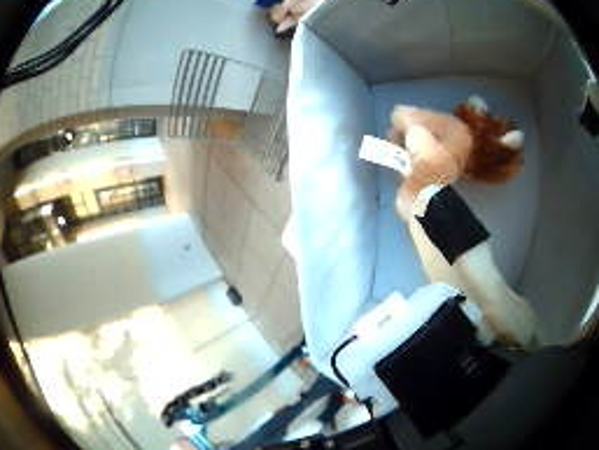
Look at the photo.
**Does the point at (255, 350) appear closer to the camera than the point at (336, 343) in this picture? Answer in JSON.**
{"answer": false}

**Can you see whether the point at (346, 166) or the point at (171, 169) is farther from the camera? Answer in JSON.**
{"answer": "point at (171, 169)"}

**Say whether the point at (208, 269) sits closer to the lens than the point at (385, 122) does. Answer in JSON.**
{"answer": false}

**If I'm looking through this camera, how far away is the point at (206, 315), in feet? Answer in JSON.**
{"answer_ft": 8}

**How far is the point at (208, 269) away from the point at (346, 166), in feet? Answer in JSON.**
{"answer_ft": 11}

